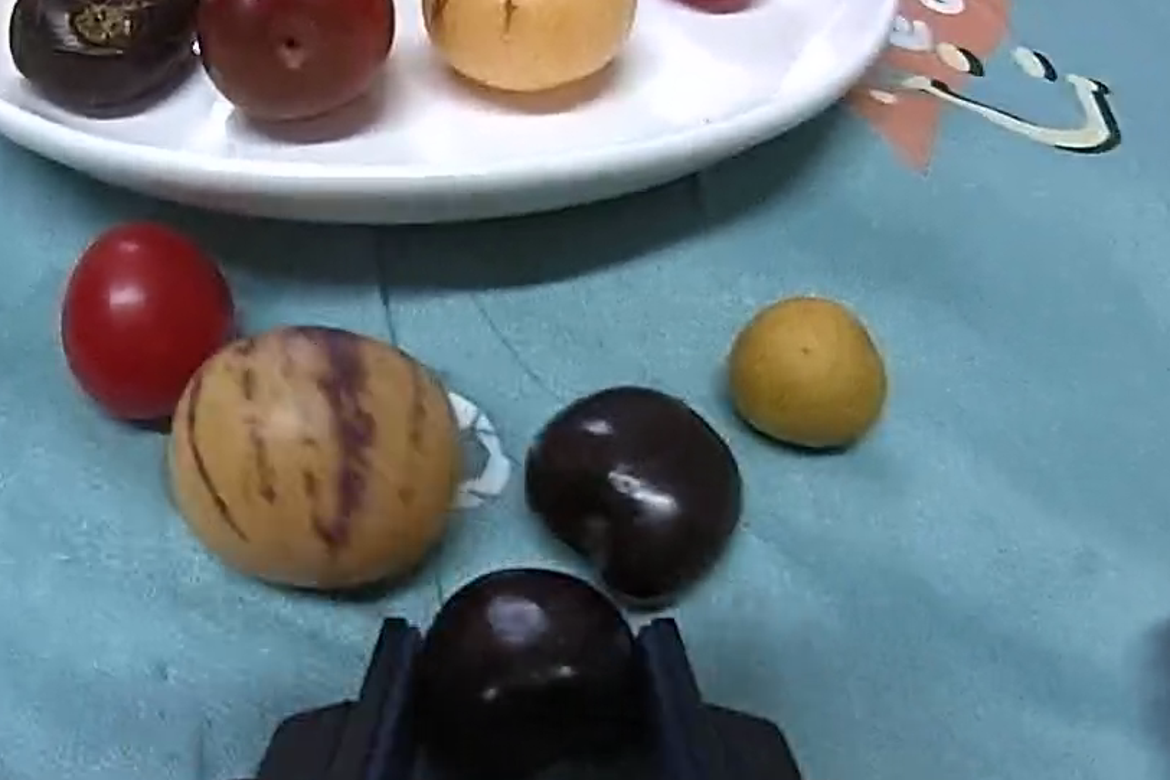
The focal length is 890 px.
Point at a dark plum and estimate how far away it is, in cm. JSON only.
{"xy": [526, 692], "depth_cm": 10.8}
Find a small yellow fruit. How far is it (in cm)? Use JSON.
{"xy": [807, 371], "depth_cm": 13.8}
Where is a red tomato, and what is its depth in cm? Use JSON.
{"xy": [144, 339], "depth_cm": 13.2}
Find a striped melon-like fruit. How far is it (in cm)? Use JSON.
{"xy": [313, 457], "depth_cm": 11.0}
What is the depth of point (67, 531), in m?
0.134
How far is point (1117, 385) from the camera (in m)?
0.164
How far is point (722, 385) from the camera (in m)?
0.158
